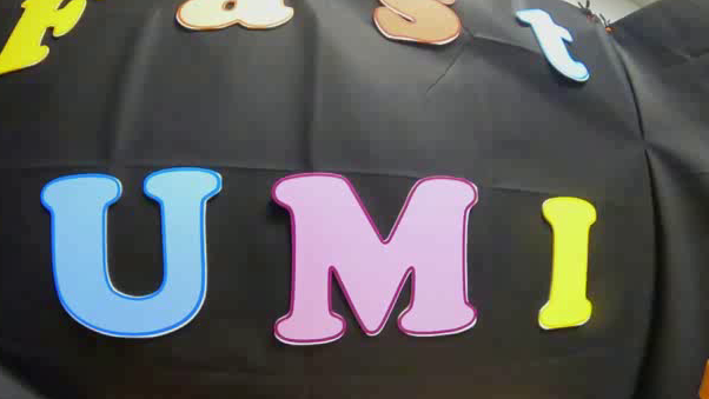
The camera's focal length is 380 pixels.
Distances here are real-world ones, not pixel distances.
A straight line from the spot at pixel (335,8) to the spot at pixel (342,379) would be 32.3 inches long.
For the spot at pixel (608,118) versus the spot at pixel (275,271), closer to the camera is the spot at pixel (275,271).
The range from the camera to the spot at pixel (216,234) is 22.7 inches.
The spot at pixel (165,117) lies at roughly 23.6 inches from the camera.
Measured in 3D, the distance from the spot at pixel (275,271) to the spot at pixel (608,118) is 34.8 inches.
